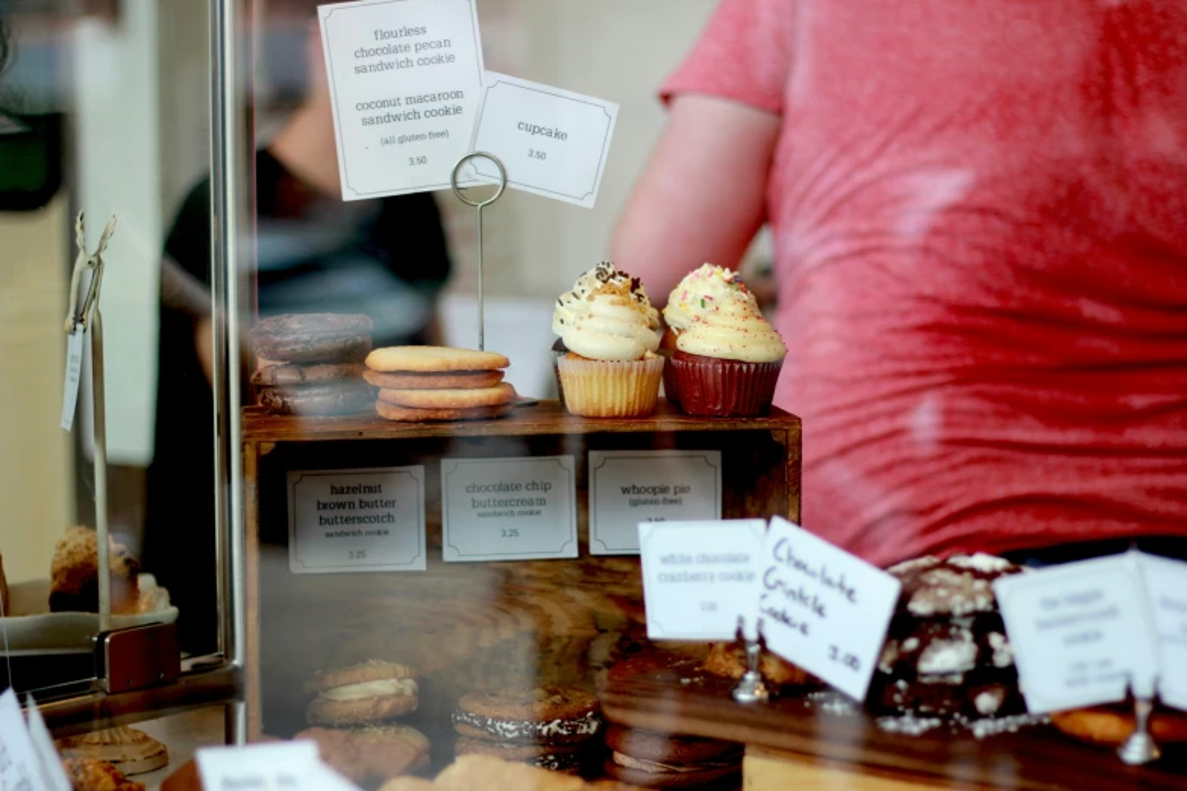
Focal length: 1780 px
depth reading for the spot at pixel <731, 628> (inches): 38.9
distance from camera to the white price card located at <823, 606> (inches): 37.3
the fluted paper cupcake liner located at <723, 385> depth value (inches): 41.2
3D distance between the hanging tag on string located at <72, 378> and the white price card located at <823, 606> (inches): 18.3
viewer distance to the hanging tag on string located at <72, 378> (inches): 41.9
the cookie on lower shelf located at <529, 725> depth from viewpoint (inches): 41.6
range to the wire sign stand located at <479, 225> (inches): 42.8
